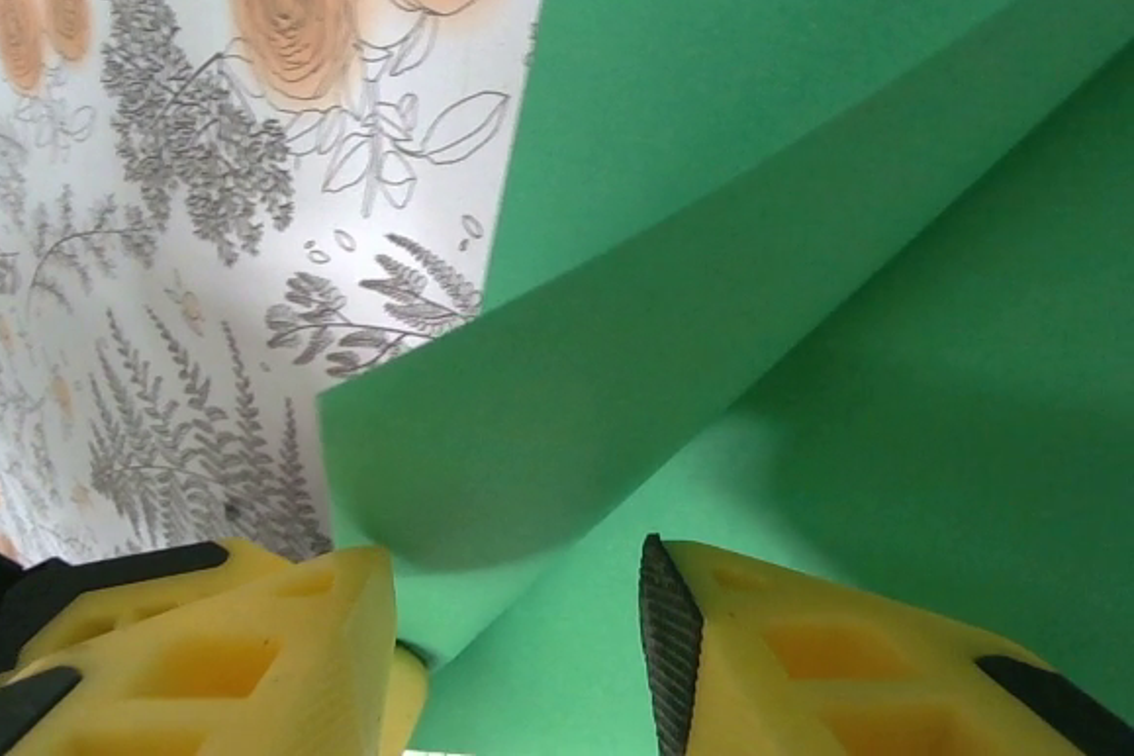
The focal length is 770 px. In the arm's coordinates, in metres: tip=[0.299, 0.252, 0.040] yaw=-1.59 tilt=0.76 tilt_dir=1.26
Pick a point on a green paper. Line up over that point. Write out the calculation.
Green paper: at (931, 457)
Going straight down, the gripper lands at: (522, 576)
Error right in the picture ≈ 0.038 m
Error up in the picture ≈ 0.021 m
Picture right, in the arm's axes = (cos(yaw), sin(yaw)) = (cos(-1.59), sin(-1.59)) = (-0.019, -1.000)
Picture up, in the arm's axes = (-sin(yaw), cos(yaw)) = (1.000, -0.019)
Move = error right × picture right + error up × picture up = 0.038 × (-0.019, -1.000) + 0.021 × (1.000, -0.019) = (0.020, -0.038) m
Goal = tip + move = (0.299, 0.252) + (0.020, -0.038) = (0.319, 0.214) m
Distance to move = √(0.020² + (-0.038)²) = 0.043 m
Lined up to begin with (within 0.02 m)? 0.043 ≥ 0.02, so no
